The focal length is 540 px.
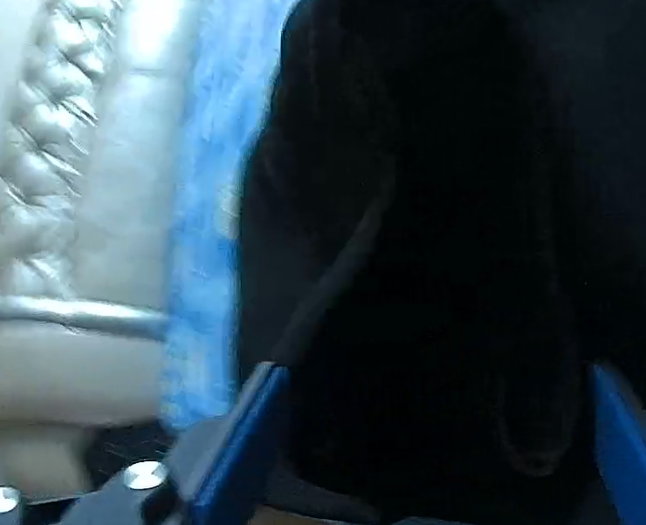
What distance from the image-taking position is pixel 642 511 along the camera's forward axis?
0.071 m

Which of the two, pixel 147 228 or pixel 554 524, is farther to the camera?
pixel 147 228

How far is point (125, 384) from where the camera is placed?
1.196 m

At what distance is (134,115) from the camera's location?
4.337 ft

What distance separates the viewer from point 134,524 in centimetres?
7.1

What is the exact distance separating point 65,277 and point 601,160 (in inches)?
52.12

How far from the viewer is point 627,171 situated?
0.368 feet

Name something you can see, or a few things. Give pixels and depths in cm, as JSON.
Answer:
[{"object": "padded headboard", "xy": [80, 119], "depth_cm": 132.5}]

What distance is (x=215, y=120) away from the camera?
964mm

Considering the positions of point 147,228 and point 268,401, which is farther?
point 147,228

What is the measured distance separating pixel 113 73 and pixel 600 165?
4.866 feet

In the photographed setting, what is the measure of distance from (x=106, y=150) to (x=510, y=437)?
1361mm

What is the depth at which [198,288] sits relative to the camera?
0.930 metres

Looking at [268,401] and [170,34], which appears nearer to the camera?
[268,401]

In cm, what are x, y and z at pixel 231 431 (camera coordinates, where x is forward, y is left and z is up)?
(9.8, 1.8, -3.2)

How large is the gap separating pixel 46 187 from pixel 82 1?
1.988 ft

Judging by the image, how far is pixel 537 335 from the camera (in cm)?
13.1

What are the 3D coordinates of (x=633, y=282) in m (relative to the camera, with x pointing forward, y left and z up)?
(0.111, -0.072, -0.006)
